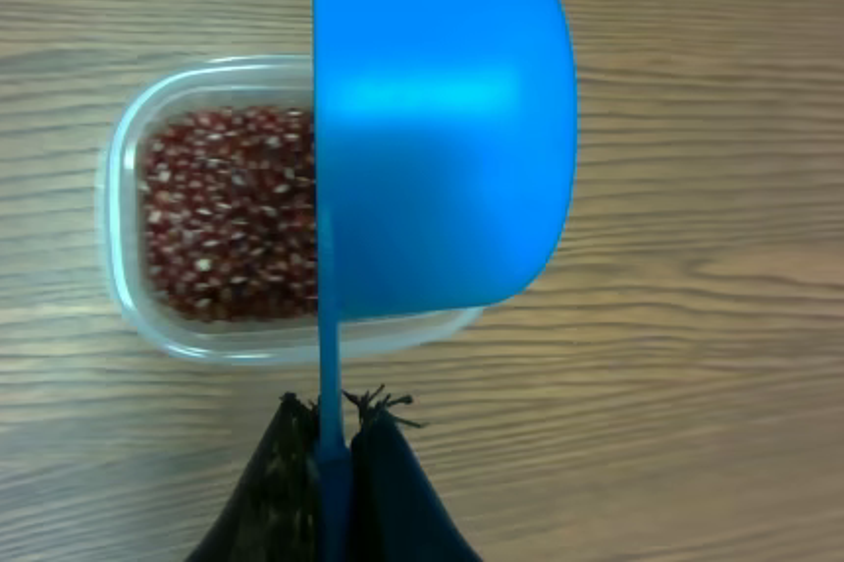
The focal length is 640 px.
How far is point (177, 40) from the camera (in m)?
0.313
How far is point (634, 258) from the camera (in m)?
0.370
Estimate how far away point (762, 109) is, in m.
0.401
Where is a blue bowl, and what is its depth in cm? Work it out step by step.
Location: (442, 42)
Opposite edges: (316, 119), (576, 119)
Size in the image = 576 - 316 = 260 px
Physical size ≈ 4.1 cm
Depth = focal length * physical size / size in the image = 640 * 4.1 / 260 = 10.1 cm
